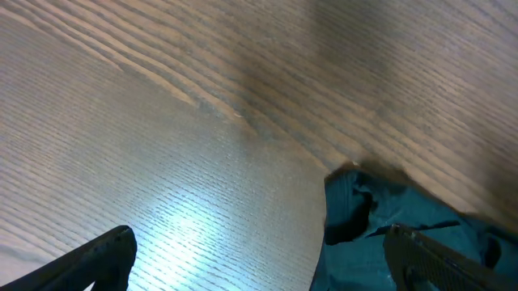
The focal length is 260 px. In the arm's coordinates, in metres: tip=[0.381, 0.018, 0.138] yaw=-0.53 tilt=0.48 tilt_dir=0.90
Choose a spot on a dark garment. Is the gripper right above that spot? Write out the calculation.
Dark garment: at (371, 203)
Going straight down, the gripper lands at: (248, 184)
Error right in the image: about 0.107 m
Error up in the image: about -0.014 m
Image right, in the arm's axes = (cos(yaw), sin(yaw)) = (cos(-0.53), sin(-0.53)) = (0.863, -0.506)
Image up, in the arm's axes = (-sin(yaw), cos(yaw)) = (0.506, 0.863)
Move = error right * image right + error up * image up = 0.107 * (0.863, -0.506) + (-0.014) * (0.506, 0.863) = (0.085, -0.066) m
Target = tip + move = (0.381, 0.018) + (0.085, -0.066) = (0.466, -0.048) m
Length of the move = sqrt(0.085^2 + (-0.066)^2) = 0.108 m
Lined up (within 0.02 m)? 0.108 >= 0.02, so no
